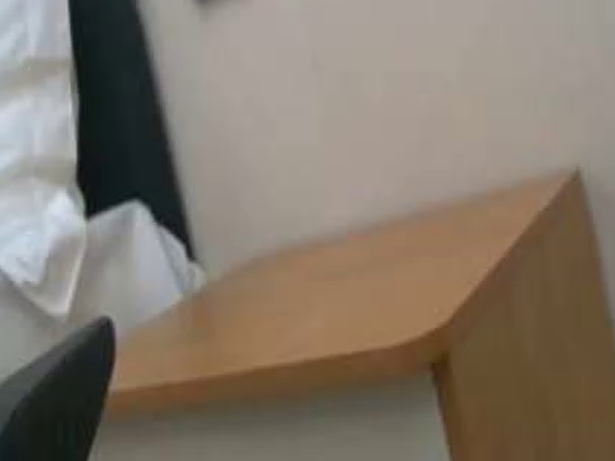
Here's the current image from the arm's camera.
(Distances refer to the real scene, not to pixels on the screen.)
pixel 13,227 → pixel 538,92 length: 0.53m.
pixel 541,129 distance to camera: 0.65m.
excess range of pixel 167,435 relative to pixel 492,338: 0.08m.
deeper of pixel 13,227 and pixel 488,392: Pixel 13,227.
pixel 538,92 camera distance: 0.65m.
